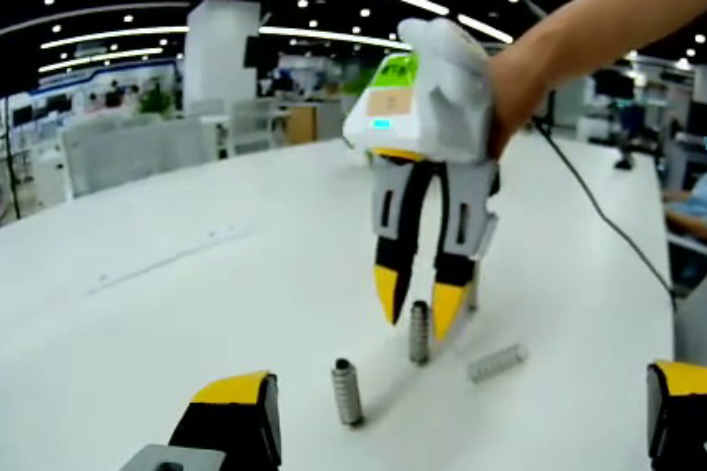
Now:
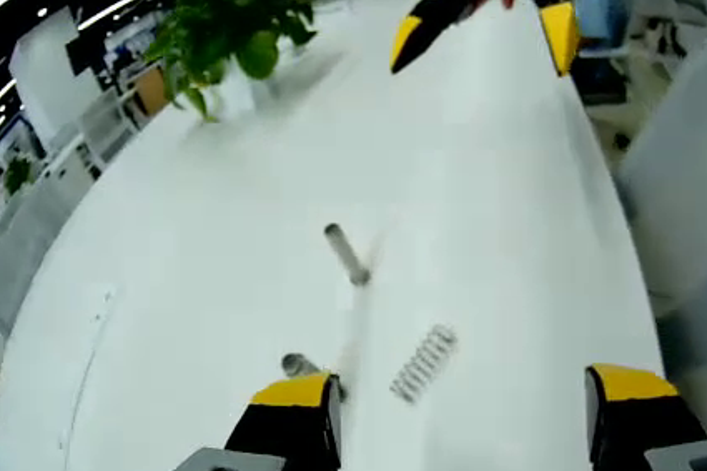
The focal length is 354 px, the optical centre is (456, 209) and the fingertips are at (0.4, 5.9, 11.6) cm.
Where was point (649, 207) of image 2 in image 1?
[704, 353]
